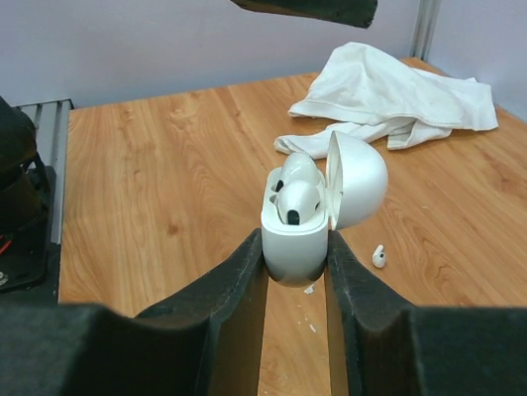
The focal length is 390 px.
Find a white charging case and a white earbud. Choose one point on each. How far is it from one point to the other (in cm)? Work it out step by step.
White charging case: at (353, 189), depth ≈ 10.8 cm
White earbud: at (298, 197), depth ≈ 11.3 cm
Gap across the image ≈ 1.6 cm
Depth gap = 11.3 − 10.8 = 0.5 cm
Distance = √(gap across the image² + depth gap²) = √(1.6² + 0.5²) = 1.7 cm
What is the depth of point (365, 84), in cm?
63.3
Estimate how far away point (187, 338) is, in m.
0.048
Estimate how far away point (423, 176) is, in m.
0.534
